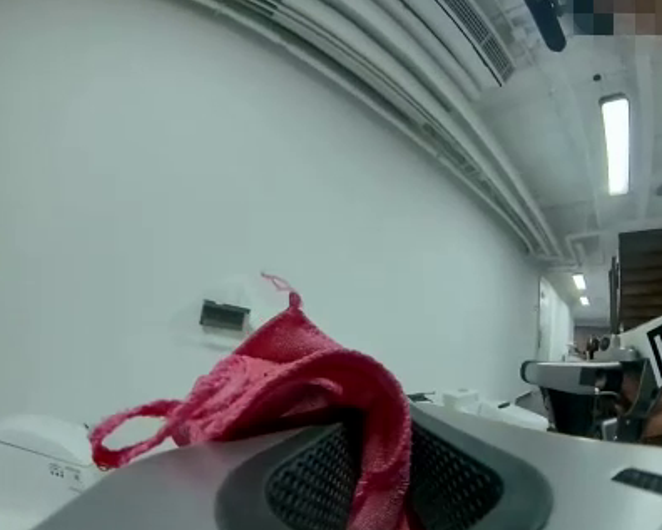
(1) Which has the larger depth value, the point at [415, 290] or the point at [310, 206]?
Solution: The point at [415, 290]
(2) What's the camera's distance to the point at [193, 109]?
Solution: 0.99 m
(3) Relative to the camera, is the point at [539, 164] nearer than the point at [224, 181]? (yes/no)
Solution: No
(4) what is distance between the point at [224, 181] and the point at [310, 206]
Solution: 0.41 m
